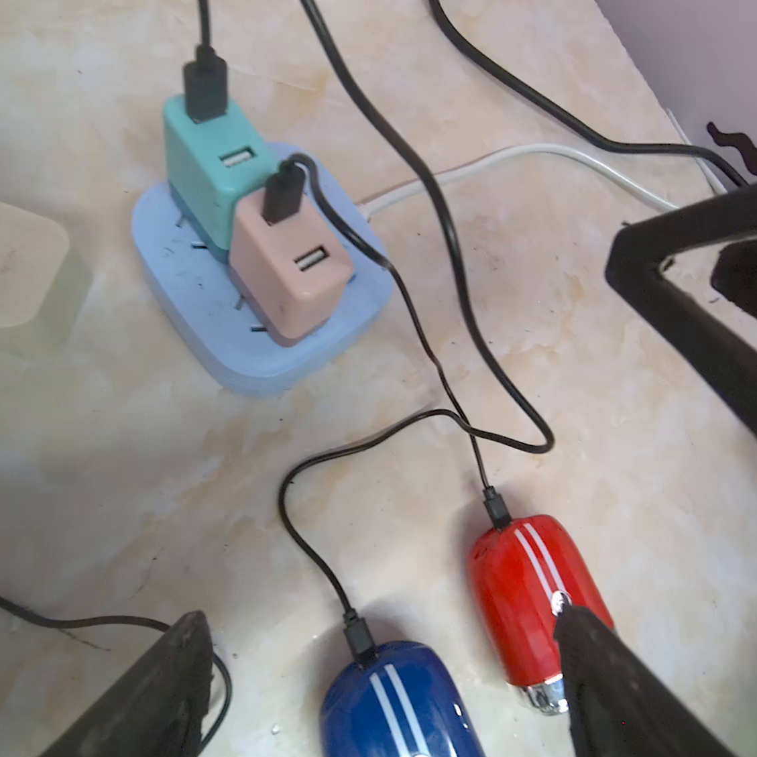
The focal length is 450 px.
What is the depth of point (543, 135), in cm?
33.4
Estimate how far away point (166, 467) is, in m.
0.190
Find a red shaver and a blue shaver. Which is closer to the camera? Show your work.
Red shaver: pixel (532, 593), depth ≈ 19.0 cm
Blue shaver: pixel (378, 731), depth ≈ 15.7 cm
Depths: 15.7 < 19.0
Closer: blue shaver
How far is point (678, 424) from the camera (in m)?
0.290
